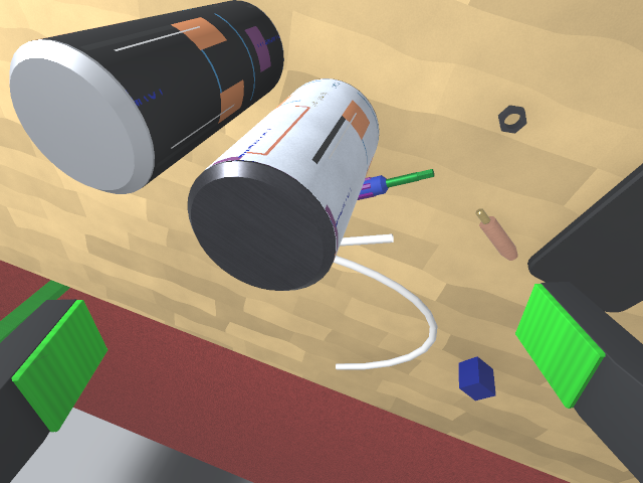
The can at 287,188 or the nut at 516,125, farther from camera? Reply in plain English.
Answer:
Checking the can at 287,188 against the nut at 516,125, the farther from the camera turns out to be the nut.
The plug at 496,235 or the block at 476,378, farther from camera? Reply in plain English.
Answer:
Checking the plug at 496,235 against the block at 476,378, the farther from the camera turns out to be the block.
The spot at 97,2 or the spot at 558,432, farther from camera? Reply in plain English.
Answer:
Checking the spot at 97,2 against the spot at 558,432, the farther from the camera turns out to be the spot at 558,432.
